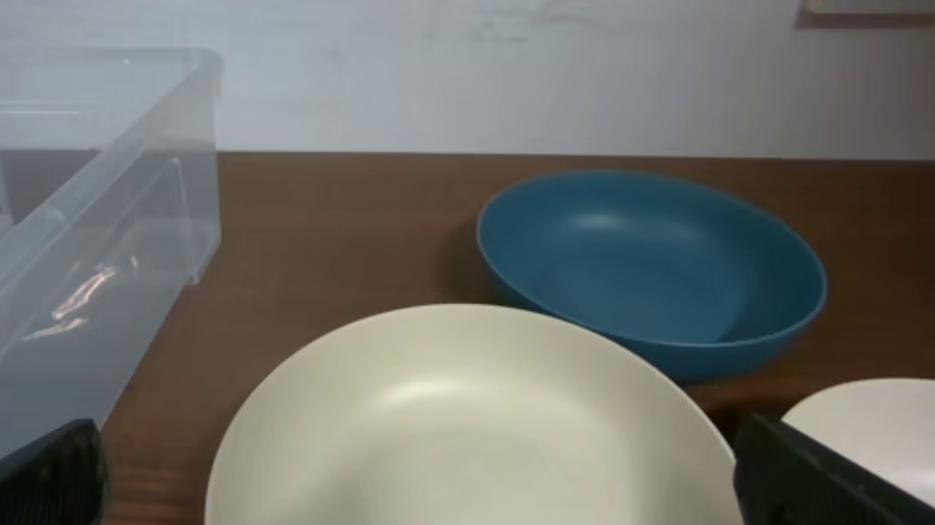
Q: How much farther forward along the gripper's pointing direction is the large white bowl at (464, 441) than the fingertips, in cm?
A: About 16.0 centimeters.
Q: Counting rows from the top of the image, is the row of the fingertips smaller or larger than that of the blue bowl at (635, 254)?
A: The row number is larger for the fingertips.
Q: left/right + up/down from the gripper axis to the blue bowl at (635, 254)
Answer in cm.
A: In the gripper frame, pointing the fingers straight at the blue bowl at (635, 254) calls for a shift of 16.5 centimeters to the right and 13.7 centimeters down.
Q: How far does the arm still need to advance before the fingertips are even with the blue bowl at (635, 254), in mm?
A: Close to 334 millimeters.
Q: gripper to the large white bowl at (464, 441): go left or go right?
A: My answer: right.
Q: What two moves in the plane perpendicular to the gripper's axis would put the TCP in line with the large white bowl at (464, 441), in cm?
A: It's 2.7 centimeters to the right and 15.0 centimeters down in the gripper's frame.
